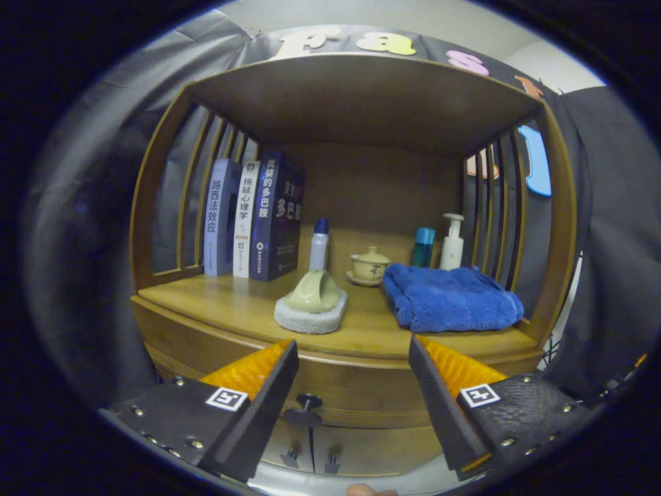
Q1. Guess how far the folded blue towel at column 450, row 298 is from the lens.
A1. The folded blue towel at column 450, row 298 sits 22.0 centimetres from the camera.

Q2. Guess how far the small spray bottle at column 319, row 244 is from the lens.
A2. The small spray bottle at column 319, row 244 sits 43.7 centimetres from the camera.

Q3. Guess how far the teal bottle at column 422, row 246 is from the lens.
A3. The teal bottle at column 422, row 246 sits 42.5 centimetres from the camera.

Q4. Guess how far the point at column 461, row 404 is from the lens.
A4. The point at column 461, row 404 sits 5.5 centimetres from the camera.

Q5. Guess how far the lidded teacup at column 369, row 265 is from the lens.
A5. The lidded teacup at column 369, row 265 sits 41.3 centimetres from the camera.

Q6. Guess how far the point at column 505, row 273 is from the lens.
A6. The point at column 505, row 273 sits 27.9 centimetres from the camera.

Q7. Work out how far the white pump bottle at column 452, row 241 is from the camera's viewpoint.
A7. The z-distance from the camera to the white pump bottle at column 452, row 241 is 41.2 centimetres.

